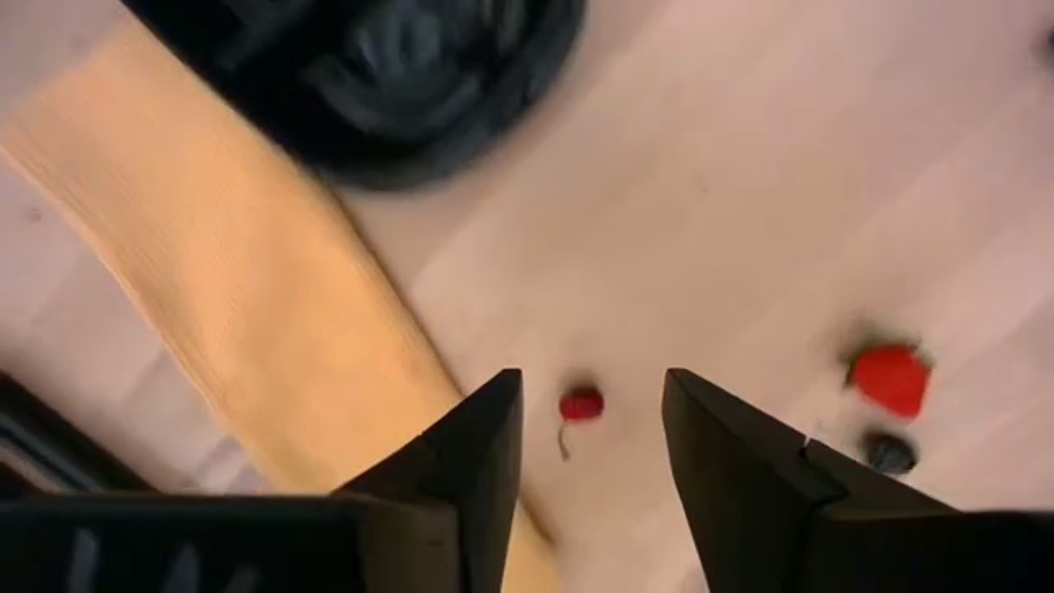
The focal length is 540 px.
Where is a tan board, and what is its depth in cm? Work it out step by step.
Pixel: (247, 282)
Opposite edges: (154, 323), (321, 187)
Size in the image = sqrt((321 - 154)^2 + (323 - 187)^2) = 215 px
True size ≈ 10.6 cm
Distance from the camera = focal length * true size / size in the image = 540 * 10.6 / 215 = 26.6 cm
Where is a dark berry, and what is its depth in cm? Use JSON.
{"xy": [891, 452], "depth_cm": 27.3}
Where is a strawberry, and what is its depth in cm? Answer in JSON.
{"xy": [891, 379], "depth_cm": 26.2}
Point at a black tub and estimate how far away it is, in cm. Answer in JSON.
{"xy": [412, 66], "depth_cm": 24.6}
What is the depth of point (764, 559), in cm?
6.1
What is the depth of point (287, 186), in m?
0.252
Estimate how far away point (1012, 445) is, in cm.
28.5
